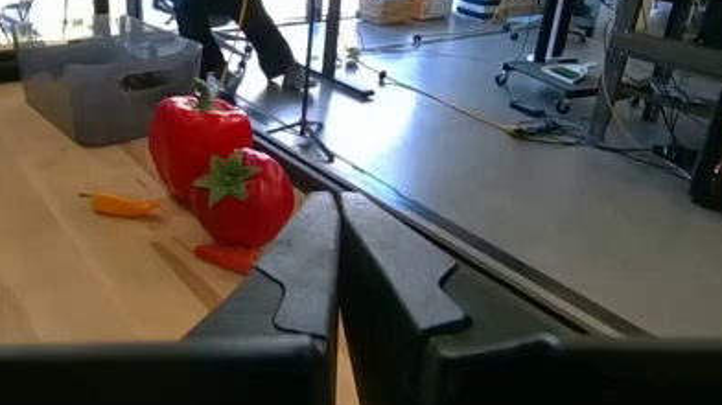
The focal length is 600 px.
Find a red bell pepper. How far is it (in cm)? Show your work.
Location: (201, 129)
Endpoints: (155, 167), (228, 105)
Apparent size = sqrt((228 - 155)^2 + (167 - 105)^2) = 96 px
True size ≈ 7.7 cm
Distance = focal length * true size / apparent size = 600 * 7.7 / 96 = 48.1 cm
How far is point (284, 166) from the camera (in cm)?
52.5
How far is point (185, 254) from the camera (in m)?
0.41
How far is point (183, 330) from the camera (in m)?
0.34
